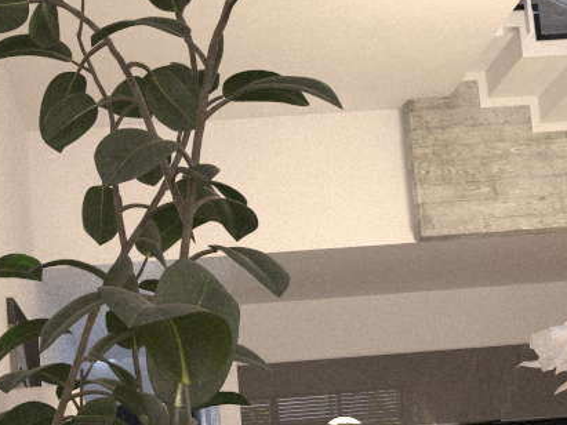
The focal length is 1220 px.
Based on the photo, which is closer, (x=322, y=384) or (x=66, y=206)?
(x=66, y=206)

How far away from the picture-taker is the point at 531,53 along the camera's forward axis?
6.55 metres

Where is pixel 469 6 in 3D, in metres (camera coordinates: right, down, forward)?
(0.88, -0.97, 6.03)

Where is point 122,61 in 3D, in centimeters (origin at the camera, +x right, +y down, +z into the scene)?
(-27, -25, 203)

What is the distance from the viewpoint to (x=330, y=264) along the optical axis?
25.4 feet

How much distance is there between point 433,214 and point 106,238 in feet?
16.0

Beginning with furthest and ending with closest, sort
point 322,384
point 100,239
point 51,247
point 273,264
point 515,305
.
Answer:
point 515,305 → point 322,384 → point 51,247 → point 100,239 → point 273,264

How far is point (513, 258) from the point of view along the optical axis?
817 cm

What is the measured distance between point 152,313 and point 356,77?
5.74 meters

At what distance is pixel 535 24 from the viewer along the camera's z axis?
21.6ft

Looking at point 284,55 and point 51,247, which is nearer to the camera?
point 284,55

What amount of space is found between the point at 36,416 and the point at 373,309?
6.52m

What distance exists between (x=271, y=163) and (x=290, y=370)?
1884 millimetres

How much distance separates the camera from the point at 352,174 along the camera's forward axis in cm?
737

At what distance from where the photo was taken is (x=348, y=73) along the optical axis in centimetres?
679

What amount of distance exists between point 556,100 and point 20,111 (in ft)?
9.87

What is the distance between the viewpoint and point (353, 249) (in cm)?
734

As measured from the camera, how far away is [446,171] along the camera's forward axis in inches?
285

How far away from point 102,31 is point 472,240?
570cm

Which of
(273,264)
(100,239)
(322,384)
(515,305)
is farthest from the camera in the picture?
(515,305)

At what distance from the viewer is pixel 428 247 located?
7.51 meters

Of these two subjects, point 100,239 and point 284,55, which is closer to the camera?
point 100,239

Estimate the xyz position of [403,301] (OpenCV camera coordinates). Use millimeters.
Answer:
(895, 667, 9151)
